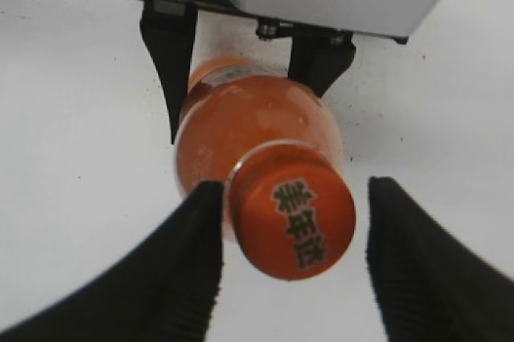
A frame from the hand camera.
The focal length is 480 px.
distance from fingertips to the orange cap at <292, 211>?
~1 centimeter

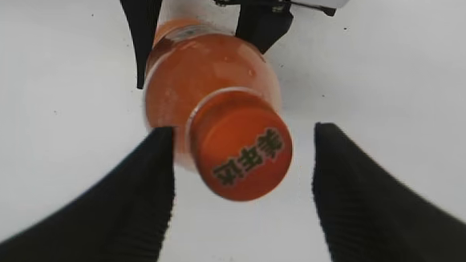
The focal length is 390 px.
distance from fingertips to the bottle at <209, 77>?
~3 centimeters

